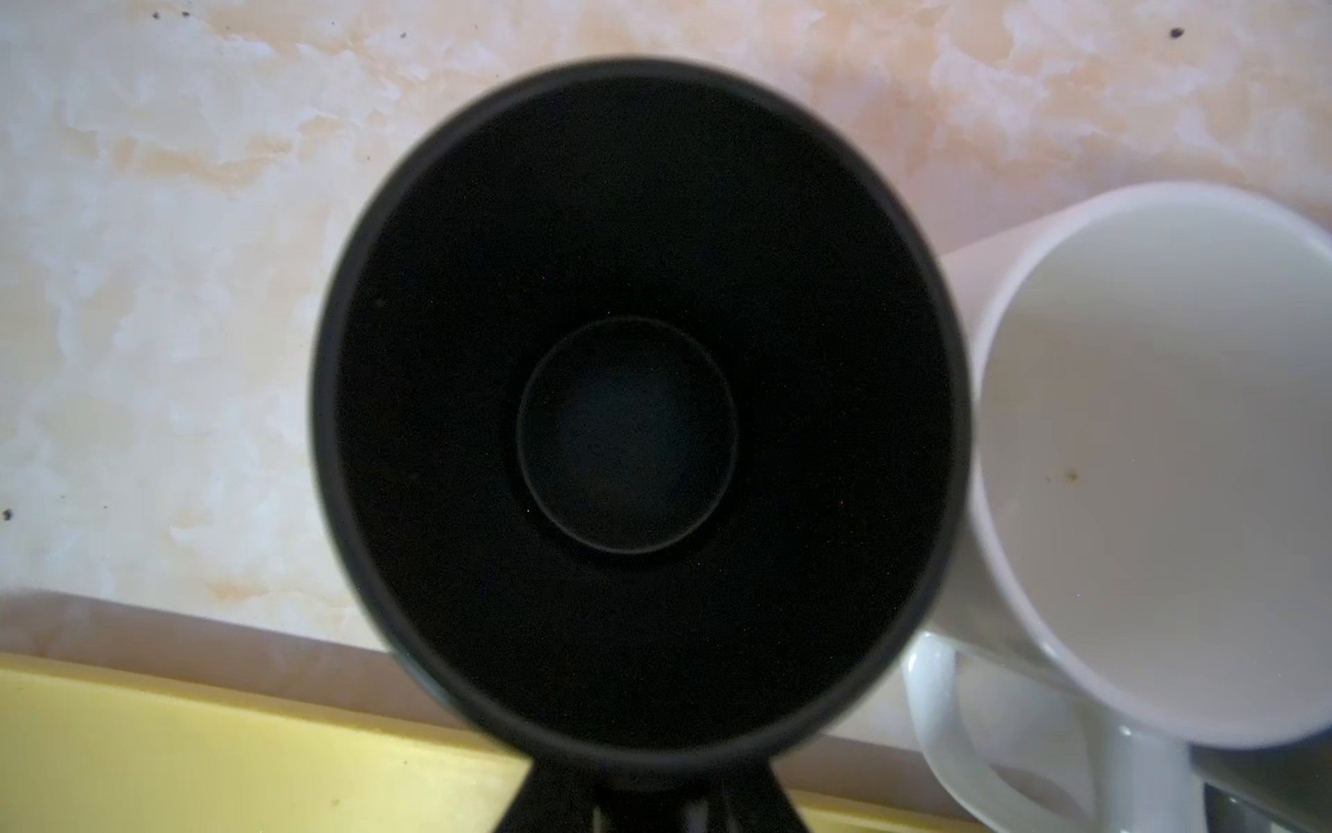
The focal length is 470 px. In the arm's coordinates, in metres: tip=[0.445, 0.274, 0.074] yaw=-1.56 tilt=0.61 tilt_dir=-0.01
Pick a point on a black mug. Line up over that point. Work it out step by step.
Black mug: at (645, 418)
Going straight down, the gripper lands at: (641, 662)
Gap right in the picture ≈ 0.002 m
Gap up in the picture ≈ 0.051 m
Picture right, in the arm's axes = (cos(yaw), sin(yaw)) = (cos(-1.56), sin(-1.56)) = (0.011, -1.000)
Picture up, in the arm's axes = (-sin(yaw), cos(yaw)) = (1.000, 0.011)
Move = gap right × picture right + gap up × picture up = 0.002 × (0.011, -1.000) + 0.051 × (1.000, 0.011) = (0.051, -0.001) m
New position = tip + move = (0.445, 0.274) + (0.051, -0.001) = (0.496, 0.273) m
Distance to move = √(0.051² + (-0.001)²) = 0.051 m
Lined up to begin with (within 0.02 m)? 0.051 ≥ 0.02, so no
